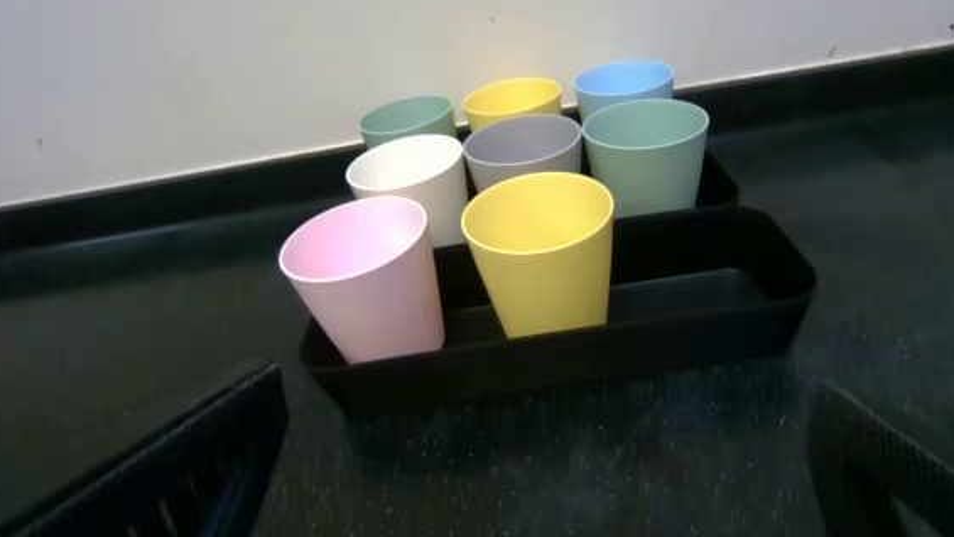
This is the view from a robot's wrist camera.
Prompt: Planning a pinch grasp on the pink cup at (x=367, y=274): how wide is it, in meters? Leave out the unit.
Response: 0.07

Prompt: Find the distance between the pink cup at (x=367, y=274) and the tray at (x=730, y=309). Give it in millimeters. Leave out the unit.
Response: 174

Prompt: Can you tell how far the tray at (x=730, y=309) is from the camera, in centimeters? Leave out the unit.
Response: 26

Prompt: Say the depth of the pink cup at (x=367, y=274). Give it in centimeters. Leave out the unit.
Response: 26

